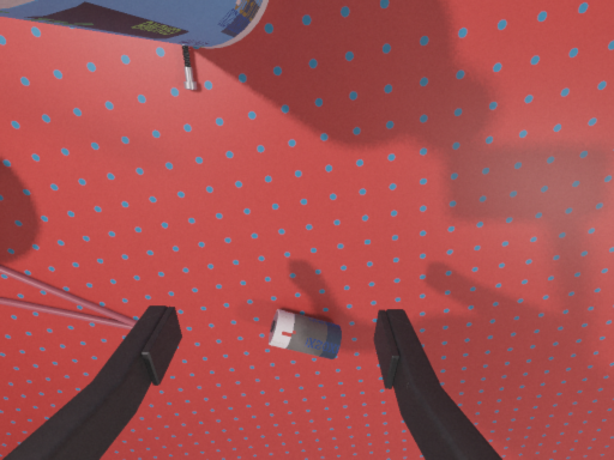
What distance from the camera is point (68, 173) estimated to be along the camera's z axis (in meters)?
0.180

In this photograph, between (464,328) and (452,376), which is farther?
(452,376)

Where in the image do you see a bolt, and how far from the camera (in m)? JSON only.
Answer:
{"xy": [188, 71], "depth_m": 0.150}

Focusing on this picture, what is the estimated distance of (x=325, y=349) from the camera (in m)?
0.219

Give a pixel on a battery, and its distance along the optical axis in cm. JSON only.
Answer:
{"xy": [305, 334], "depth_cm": 21.6}

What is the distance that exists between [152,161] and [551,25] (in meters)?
0.219

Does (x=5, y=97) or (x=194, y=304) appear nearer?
(x=5, y=97)

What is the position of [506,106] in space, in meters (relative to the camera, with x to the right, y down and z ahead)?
(0.108, -0.067, 0.164)

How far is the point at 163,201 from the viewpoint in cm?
19.0

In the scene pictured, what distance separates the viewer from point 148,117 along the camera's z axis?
0.543ft

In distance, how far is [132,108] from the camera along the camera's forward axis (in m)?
0.163

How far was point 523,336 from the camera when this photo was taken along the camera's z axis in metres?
0.250

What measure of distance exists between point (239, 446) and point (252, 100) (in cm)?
35.4

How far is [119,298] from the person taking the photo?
0.228 m

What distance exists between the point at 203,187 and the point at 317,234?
0.078 meters

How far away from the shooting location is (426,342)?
0.253 m

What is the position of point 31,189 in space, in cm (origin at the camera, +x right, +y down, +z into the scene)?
(-16.9, -2.5, 18.5)

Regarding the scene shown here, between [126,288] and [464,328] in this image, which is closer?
[126,288]

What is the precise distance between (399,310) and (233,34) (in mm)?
131
